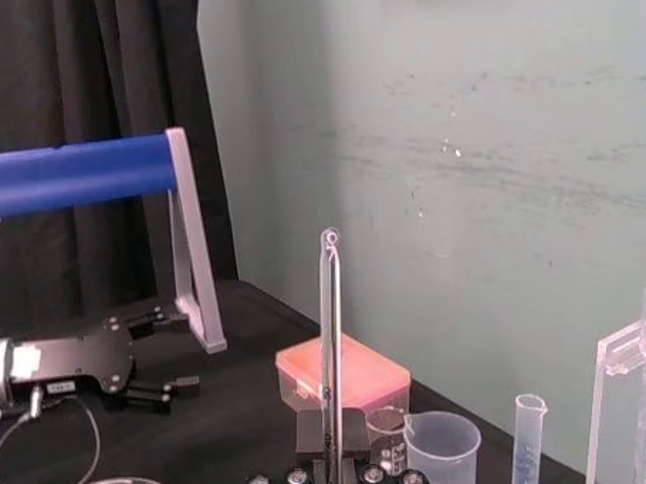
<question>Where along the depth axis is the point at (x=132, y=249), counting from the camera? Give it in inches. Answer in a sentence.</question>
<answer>The point at (x=132, y=249) is at a depth of 46.7in.</answer>
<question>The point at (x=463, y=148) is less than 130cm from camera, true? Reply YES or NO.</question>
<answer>YES.</answer>
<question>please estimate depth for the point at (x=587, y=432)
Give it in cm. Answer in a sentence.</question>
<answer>From where the picture was taken, the point at (x=587, y=432) is about 77.2cm away.</answer>
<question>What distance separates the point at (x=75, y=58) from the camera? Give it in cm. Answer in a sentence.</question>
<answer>The camera is separated from the point at (x=75, y=58) by 105.9cm.</answer>
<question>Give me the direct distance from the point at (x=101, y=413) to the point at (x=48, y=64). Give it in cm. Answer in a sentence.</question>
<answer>A string stretched from the point at (x=101, y=413) to the point at (x=48, y=64) would measure 83.3cm.</answer>
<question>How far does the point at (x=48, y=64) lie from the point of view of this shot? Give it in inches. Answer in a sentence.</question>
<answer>The point at (x=48, y=64) has a depth from the camera of 44.1in.</answer>
